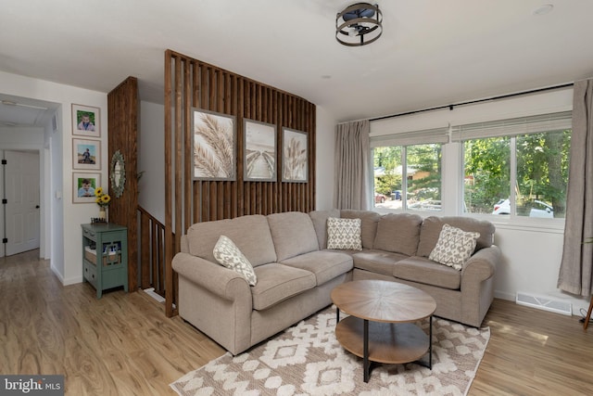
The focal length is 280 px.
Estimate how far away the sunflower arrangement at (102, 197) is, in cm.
372.5
